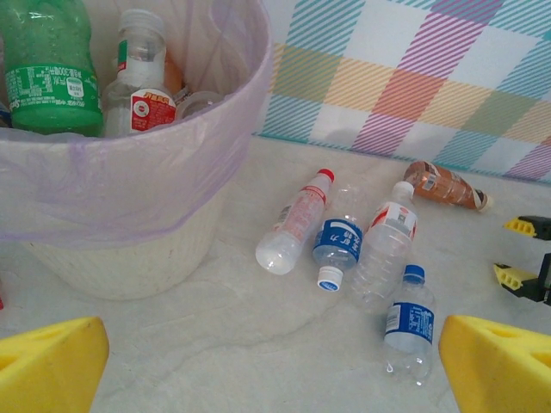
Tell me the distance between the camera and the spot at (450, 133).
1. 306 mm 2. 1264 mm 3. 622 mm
3

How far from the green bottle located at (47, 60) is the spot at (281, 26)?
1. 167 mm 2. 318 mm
2

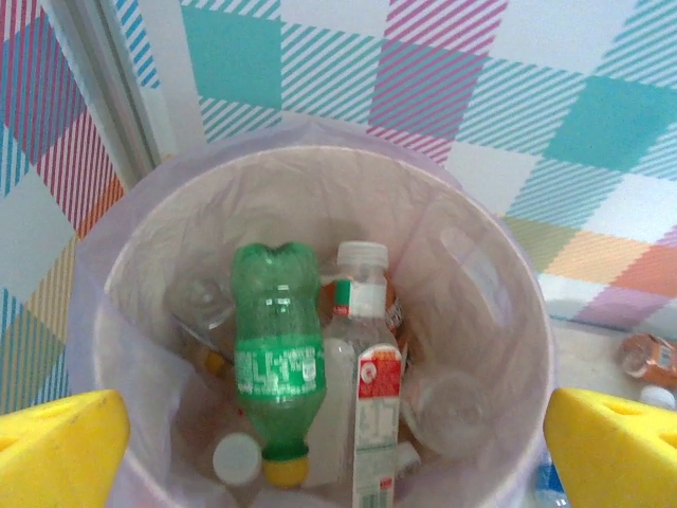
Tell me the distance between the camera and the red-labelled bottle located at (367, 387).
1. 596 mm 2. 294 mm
2

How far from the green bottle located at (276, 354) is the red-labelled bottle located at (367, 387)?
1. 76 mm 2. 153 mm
1

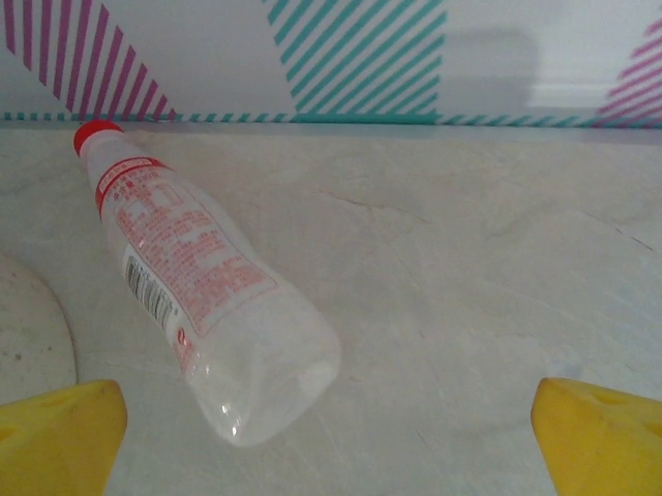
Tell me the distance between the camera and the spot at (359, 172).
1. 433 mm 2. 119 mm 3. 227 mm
3

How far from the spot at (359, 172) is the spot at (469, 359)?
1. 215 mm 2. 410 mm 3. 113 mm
3

